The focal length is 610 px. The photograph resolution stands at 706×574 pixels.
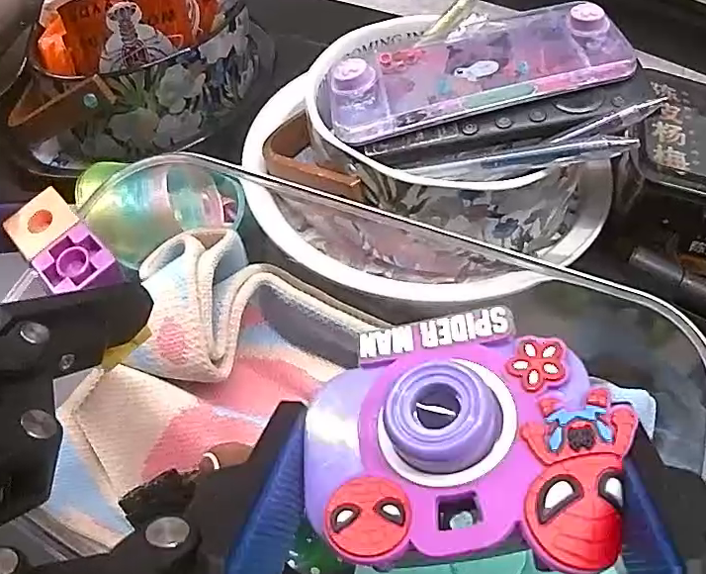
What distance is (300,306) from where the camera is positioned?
252 mm

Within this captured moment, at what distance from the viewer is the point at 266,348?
0.897 feet

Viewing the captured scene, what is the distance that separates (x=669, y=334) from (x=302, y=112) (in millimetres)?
251

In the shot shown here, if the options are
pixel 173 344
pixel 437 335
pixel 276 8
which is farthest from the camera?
pixel 276 8

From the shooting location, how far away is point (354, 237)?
0.29 meters

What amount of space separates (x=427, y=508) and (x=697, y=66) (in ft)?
4.63

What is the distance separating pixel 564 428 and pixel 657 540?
31 millimetres

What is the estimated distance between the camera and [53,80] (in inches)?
12.28

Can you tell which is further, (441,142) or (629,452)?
(441,142)

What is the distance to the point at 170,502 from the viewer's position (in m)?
0.20

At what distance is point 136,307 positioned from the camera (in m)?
0.16

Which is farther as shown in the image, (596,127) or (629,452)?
(596,127)

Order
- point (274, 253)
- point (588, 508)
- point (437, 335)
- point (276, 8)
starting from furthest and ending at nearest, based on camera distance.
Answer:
point (276, 8)
point (274, 253)
point (437, 335)
point (588, 508)

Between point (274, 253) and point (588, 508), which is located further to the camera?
point (274, 253)

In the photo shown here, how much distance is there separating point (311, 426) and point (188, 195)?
0.19 m

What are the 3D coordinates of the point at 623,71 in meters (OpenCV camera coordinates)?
(0.128, -0.104, 0.260)

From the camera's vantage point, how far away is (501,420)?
106 mm

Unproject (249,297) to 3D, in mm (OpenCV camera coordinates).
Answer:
(-43, 4, 249)

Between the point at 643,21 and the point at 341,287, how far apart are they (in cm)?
124.4

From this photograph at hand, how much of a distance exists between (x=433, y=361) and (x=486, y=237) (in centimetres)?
17.4

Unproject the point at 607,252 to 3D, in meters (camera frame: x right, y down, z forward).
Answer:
(0.138, -0.018, 0.310)

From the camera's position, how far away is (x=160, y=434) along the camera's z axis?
23.3 centimetres

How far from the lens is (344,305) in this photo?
256 mm
